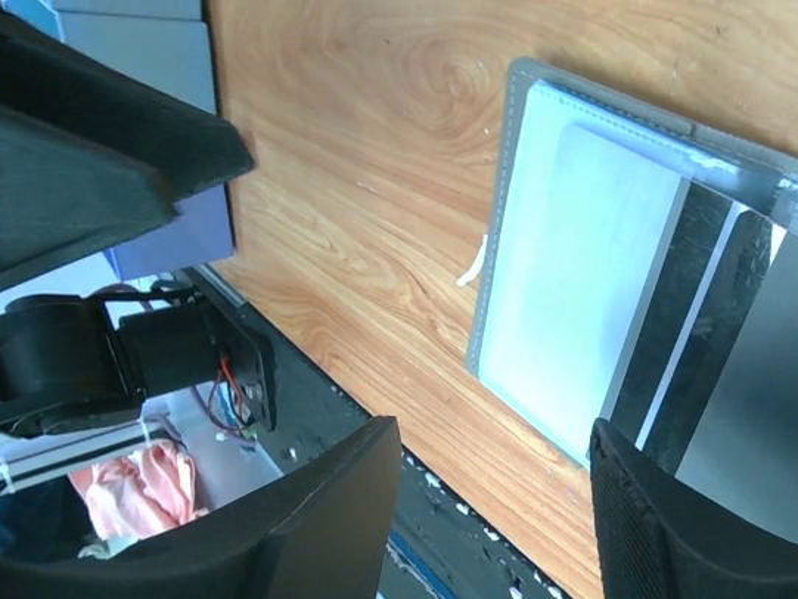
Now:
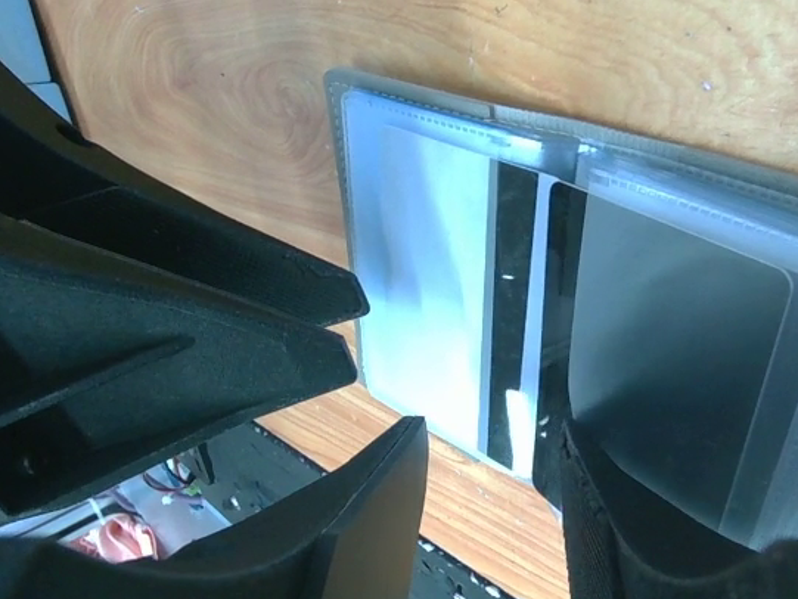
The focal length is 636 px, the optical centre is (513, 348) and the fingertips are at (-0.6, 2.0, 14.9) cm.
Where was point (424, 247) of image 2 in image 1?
[578, 249]
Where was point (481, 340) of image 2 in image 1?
[620, 351]
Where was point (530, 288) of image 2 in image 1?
[690, 311]
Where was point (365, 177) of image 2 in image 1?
[530, 170]
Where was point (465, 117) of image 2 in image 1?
[661, 130]
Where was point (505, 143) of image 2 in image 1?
[700, 164]
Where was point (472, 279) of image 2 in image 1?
[626, 291]
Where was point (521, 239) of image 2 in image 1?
[694, 262]
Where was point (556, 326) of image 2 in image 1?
[707, 350]
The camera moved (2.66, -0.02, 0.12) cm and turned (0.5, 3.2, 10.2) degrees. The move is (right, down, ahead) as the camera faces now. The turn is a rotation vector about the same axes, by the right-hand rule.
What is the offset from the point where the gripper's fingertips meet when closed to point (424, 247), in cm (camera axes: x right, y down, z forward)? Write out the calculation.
In image 1: (578, 249)
Lens distortion: small
With the camera's turn undone = (578, 249) rotated by (-0.5, -3.2, -10.2) degrees = (524, 248)
Parallax in x = 524 − 424 = 100 px
Pixels from centre = 524 − 513 = 11 px
Depth = (focal length × move right − pixels from centre × move ahead) ÷ parallax = (636 × 2.66 − 11 × 0.12) ÷ 100 = (1691.76 − 1.32) ÷ 100 = 1690.44 ÷ 100 = 16.9 cm
Right of the camera = (x − centre x) × depth ÷ focal length = (424 − 513) × 16.9 ÷ 636 = -2.4 cm
Down from the camera = (y − centre y) × depth ÷ focal length = (247 − 348) × 16.9 ÷ 636 = -2.7 cm
Offset = (right, down, depth) − fingertips = (-2.4, -2.7, 16.9) − (-0.6, 2.0, 14.9) = (-1.8, -4.7, 2.0) cm
Between the fingers? no
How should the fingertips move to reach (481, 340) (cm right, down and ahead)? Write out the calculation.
In image 1: (620, 351)
Lens distortion: small
With the camera's turn undone = (620, 351) rotated by (-0.5, -3.2, -10.2) degrees = (583, 341)
Parallax in x = 583 − 481 = 102 px
Pixels from centre = 583 − 513 = 70 px
Depth = (focal length × move right − pixels from centre × move ahead) ÷ parallax = (636 × 2.66 − 70 × 0.12) ÷ 102 = (1691.76 − 8.4) ÷ 102 = 1683.36 ÷ 102 = 16.5 cm
Right of the camera = (x − centre x) × depth ÷ focal length = (481 − 513) × 16.5 ÷ 636 = -0.8 cm
Down from the camera = (y − centre y) × depth ÷ focal length = (340 − 348) × 16.5 ÷ 636 = -0.2 cm
Offset = (right, down, depth) − fingertips = (-0.8, -0.2, 16.5) − (-0.6, 2.0, 14.9) = (-0.2, -2.2, 1.6) cm
Between the fingers? no
